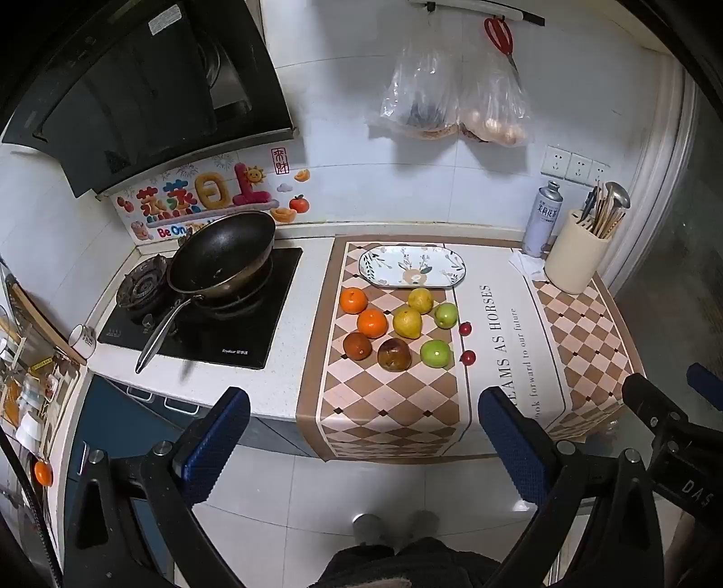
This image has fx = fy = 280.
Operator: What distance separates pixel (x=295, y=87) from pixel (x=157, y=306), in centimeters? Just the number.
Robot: 74.1
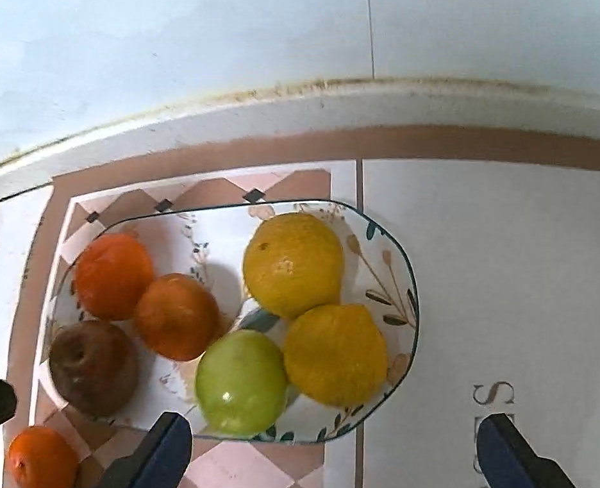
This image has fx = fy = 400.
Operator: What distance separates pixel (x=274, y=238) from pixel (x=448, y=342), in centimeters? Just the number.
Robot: 13.0
